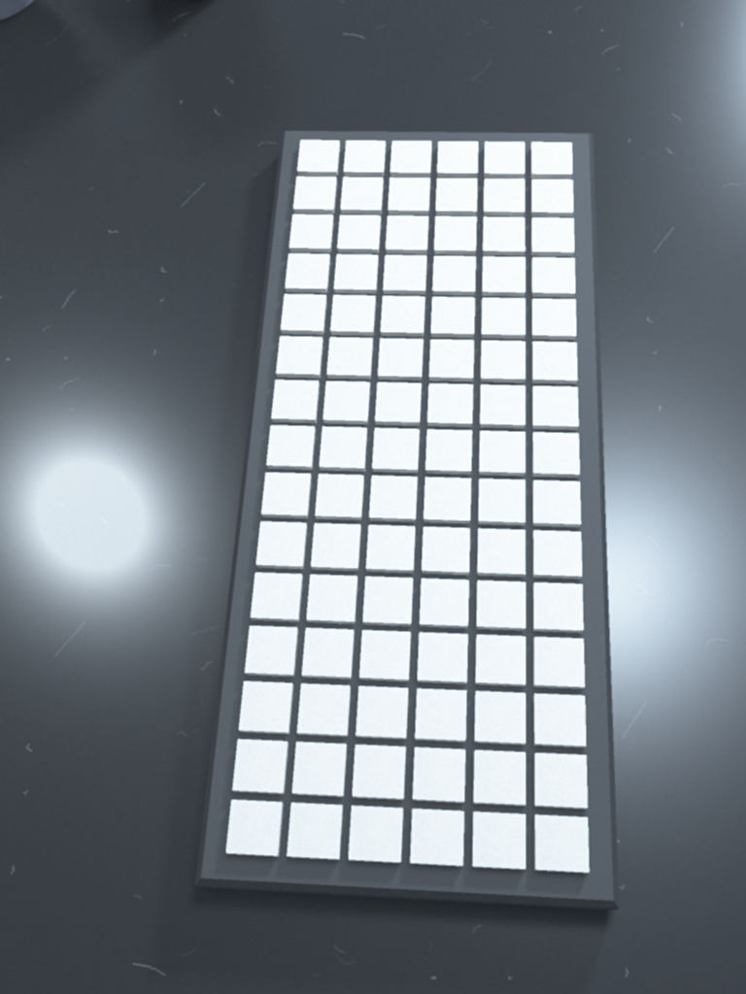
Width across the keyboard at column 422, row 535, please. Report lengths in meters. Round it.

Best guess: 0.13m.

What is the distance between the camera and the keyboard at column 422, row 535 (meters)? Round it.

Somewhere near 0.38m.

